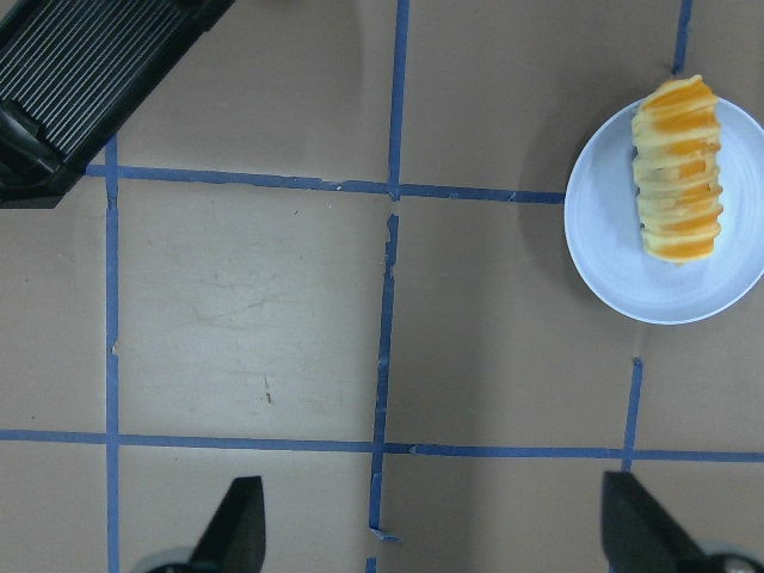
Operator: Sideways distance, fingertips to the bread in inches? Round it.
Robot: right 9 inches
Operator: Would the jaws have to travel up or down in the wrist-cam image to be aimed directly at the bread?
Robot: up
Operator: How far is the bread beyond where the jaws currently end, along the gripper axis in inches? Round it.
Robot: around 12 inches
